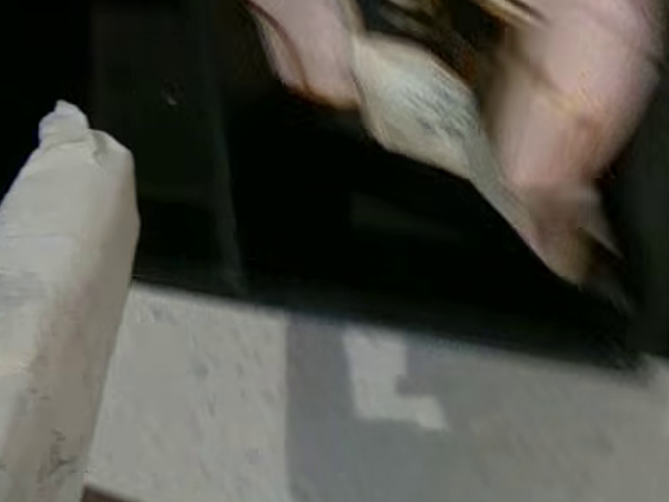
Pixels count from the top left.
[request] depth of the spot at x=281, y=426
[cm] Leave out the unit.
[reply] 26.5
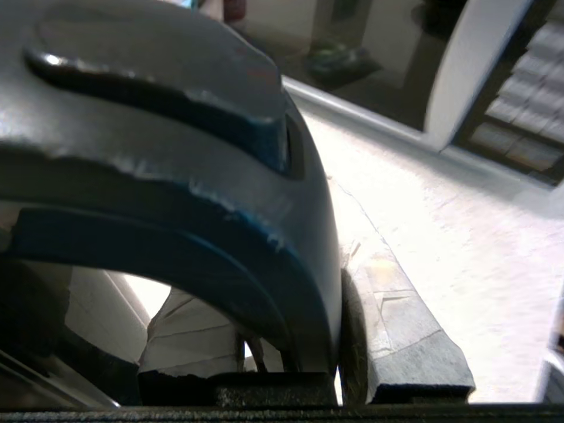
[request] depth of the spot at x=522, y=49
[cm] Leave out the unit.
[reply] 28.3
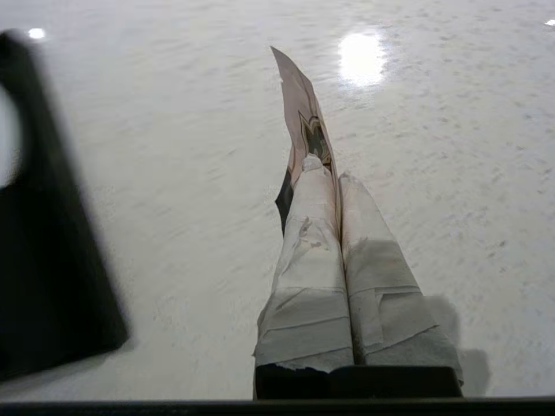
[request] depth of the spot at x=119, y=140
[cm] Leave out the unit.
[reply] 26.4
